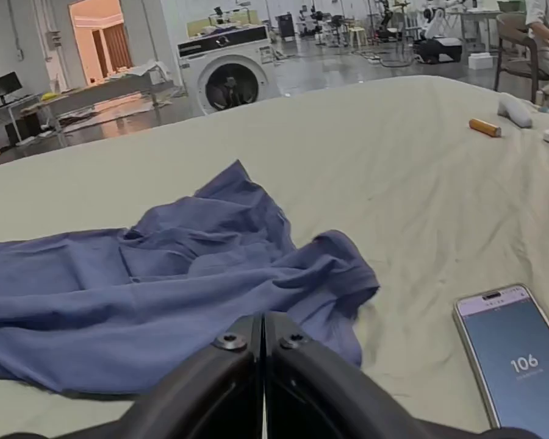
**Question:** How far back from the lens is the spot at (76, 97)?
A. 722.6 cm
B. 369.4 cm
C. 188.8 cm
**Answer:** C. 188.8 cm

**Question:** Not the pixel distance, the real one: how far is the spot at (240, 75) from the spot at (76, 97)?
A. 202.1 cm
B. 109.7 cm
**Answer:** B. 109.7 cm

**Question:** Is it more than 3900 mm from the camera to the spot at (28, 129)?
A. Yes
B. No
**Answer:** A. Yes

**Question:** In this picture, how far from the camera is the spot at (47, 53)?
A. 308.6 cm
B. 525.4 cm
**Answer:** B. 525.4 cm

